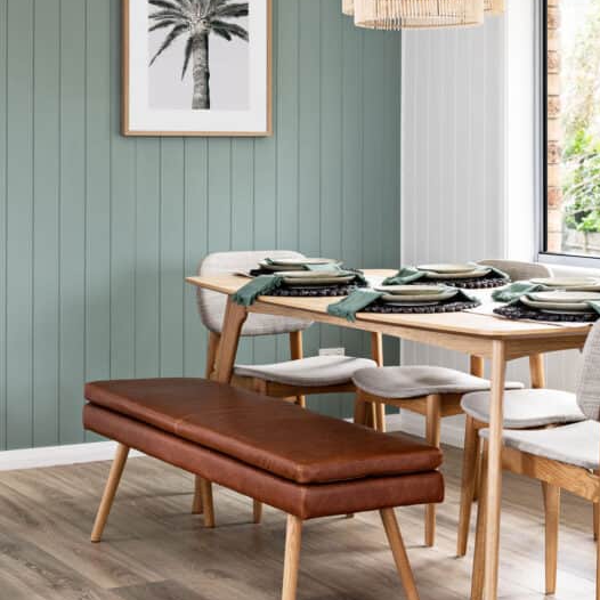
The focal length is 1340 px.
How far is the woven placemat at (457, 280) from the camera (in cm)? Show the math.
Endpoints: (395, 278), (506, 278)
Physical span ≈ 34.9 cm
Apparent span = 506 - 395 = 111 px
Depth = focal length × physical span / apparent span = 1340 × 34.9 / 111 = 421.3 cm
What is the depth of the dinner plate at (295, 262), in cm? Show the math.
Endpoints: (261, 263), (339, 263)
Physical span ≈ 24.8 cm
Apparent span = 339 - 261 = 78 px
Depth = focal length × physical span / apparent span = 1340 × 24.8 / 78 = 426.1 cm
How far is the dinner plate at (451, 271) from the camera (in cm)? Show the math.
Endpoints: (419, 271), (491, 270)
Physical span ≈ 22.9 cm
Apparent span = √((491 - 419)² + (271 - 270)²) = 72 px
Depth = focal length × physical span / apparent span = 1340 × 22.9 / 72 = 426.2 cm
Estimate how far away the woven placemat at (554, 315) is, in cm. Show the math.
Endpoints: (493, 312), (599, 315)
Physical span ≈ 28.2 cm
Apparent span = √((599 - 493)² + (315 - 312)²) = 106 px
Depth = focal length × physical span / apparent span = 1340 × 28.2 / 106 = 356.5 cm
